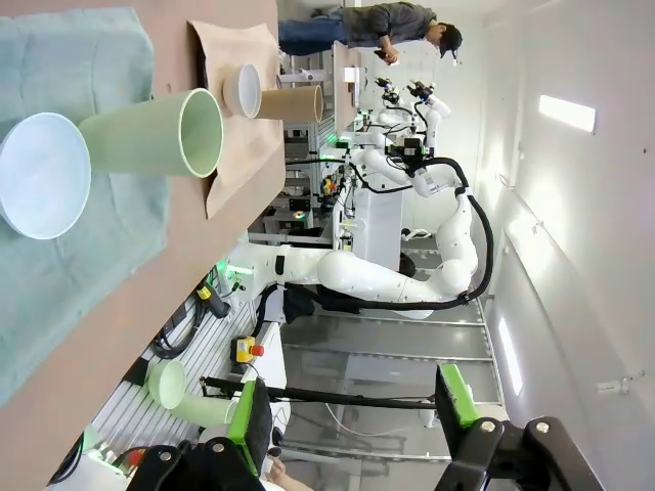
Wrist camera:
camera range to pixel [181, 408] ... 80.1 centimetres
camera-nearest of pixel [112, 73] and pixel [50, 55] ... pixel [50, 55]
pixel [459, 418] z distance from camera ... 9.6 centimetres
straight-line distance pixel [39, 59] to pixel [112, 73] ... 10.8 centimetres
pixel [459, 418]–pixel [50, 55] distance ... 43.4 centimetres
pixel [125, 165] vs pixel [515, 447] nearer ... pixel [515, 447]
